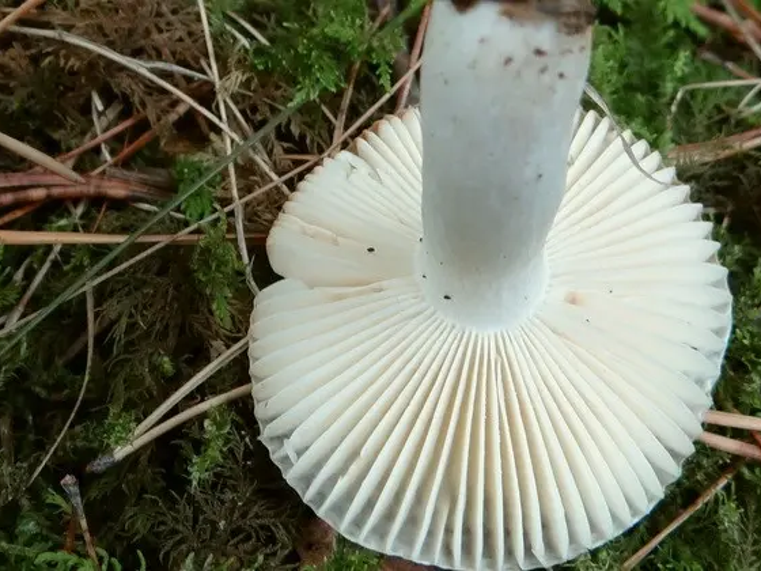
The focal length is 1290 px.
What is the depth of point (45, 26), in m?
0.20
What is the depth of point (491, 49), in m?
0.13
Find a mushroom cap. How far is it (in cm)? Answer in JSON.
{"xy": [487, 394], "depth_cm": 16.2}
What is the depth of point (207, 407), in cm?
18.0
